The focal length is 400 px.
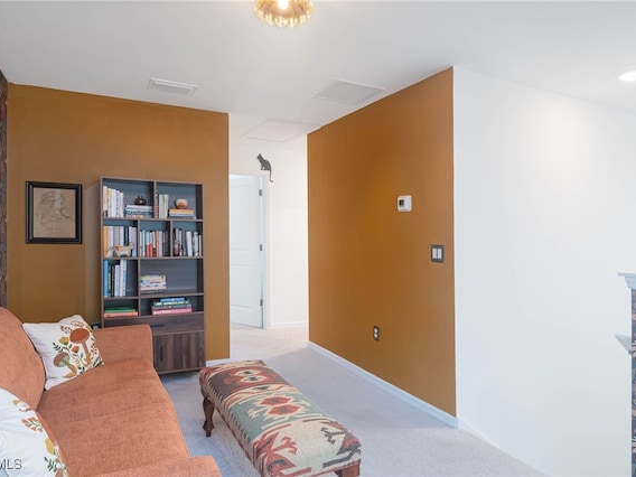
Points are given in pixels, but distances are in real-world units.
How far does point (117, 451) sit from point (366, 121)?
3.16 metres

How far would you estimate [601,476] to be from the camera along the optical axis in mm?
3534

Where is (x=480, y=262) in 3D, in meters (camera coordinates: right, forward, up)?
(1.16, 2.92, -0.17)

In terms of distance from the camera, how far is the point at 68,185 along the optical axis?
3.23m

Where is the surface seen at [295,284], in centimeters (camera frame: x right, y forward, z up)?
(-34, 578, -67)

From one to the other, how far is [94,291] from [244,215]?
272 centimetres

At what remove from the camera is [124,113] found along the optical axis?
3436 mm

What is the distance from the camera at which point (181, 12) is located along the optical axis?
2.11 metres

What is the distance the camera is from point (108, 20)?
2.16m

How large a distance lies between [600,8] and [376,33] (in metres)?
1.15

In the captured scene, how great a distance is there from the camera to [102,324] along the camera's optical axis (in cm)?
314

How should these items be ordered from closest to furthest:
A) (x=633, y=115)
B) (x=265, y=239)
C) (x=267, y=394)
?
(x=267, y=394), (x=633, y=115), (x=265, y=239)

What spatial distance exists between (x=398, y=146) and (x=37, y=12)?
8.27ft

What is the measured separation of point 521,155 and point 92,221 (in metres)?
3.51

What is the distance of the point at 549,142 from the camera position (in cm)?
335

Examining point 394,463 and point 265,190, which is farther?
point 265,190

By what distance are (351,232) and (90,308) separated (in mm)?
2423

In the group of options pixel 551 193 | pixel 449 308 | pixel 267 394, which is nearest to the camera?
pixel 267 394

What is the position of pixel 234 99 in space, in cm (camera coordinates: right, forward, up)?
(-72, 344, 120)

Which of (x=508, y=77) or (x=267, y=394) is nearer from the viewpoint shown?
(x=267, y=394)

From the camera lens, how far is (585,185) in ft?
11.9

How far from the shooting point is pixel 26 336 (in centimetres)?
211

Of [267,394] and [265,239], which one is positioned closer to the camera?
[267,394]
